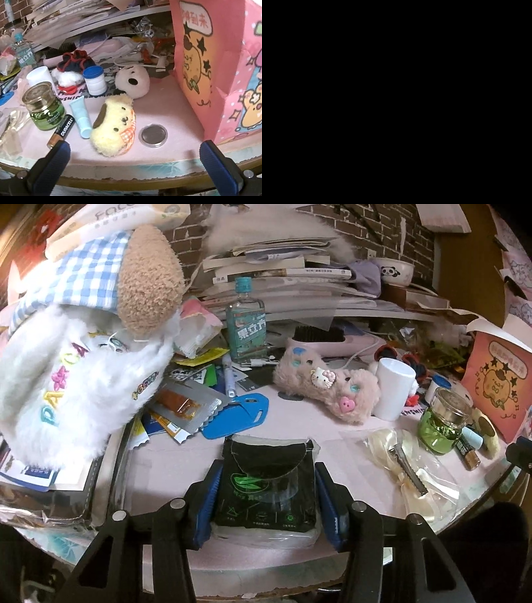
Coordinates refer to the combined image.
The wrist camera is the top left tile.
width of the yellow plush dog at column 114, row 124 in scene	40 mm
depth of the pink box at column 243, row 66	75 mm
